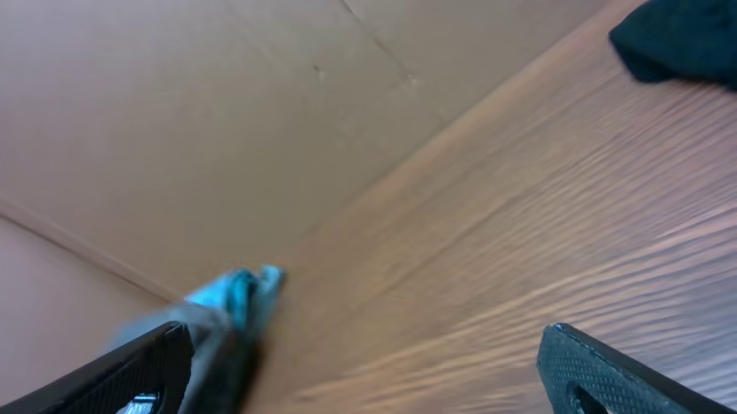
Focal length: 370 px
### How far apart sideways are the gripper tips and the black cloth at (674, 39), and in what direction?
Right 0.245 m.

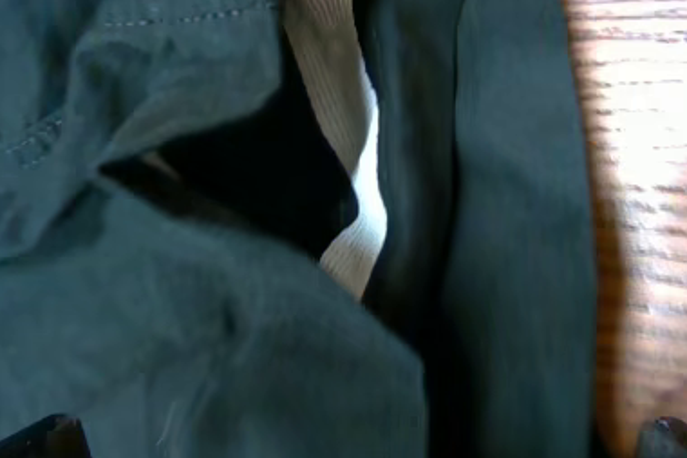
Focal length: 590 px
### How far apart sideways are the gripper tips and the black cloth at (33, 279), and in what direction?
Left 0.107 m.

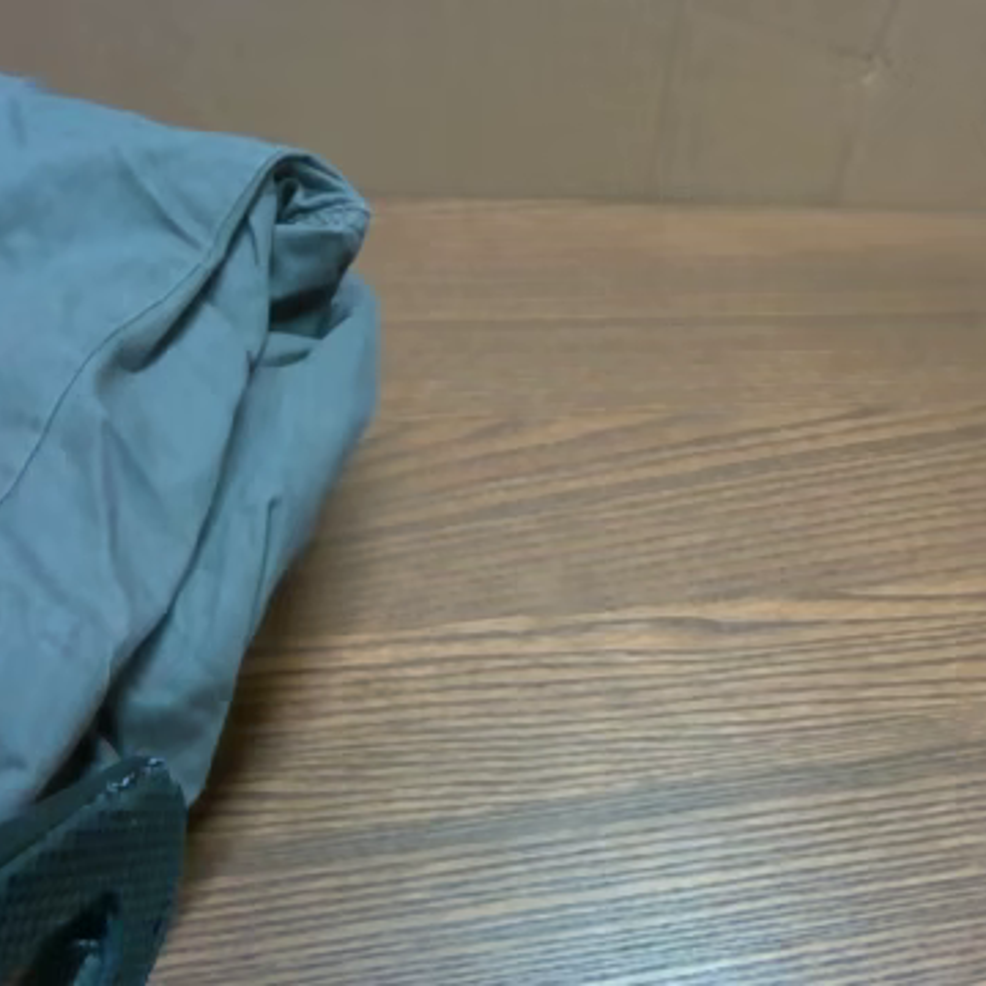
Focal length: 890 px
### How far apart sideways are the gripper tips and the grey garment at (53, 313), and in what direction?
Left 0.130 m.

